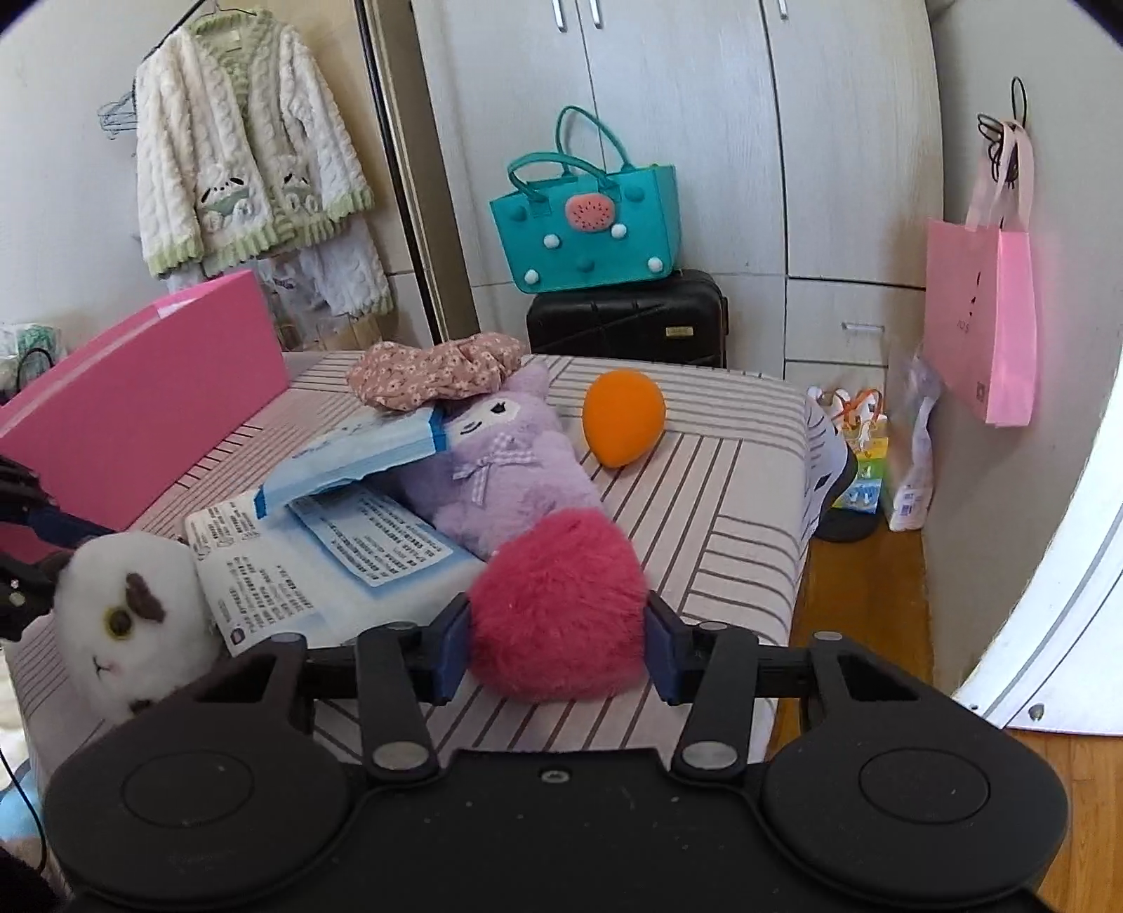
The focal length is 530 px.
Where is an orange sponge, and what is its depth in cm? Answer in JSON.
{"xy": [622, 417], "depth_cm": 23.1}
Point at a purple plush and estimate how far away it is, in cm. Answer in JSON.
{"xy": [506, 463], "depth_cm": 19.9}
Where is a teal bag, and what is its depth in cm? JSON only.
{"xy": [589, 225], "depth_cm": 79.3}
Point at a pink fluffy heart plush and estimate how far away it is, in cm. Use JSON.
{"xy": [561, 603], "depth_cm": 13.2}
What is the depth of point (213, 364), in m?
0.329
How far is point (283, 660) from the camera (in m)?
0.080
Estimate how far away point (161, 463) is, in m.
0.297
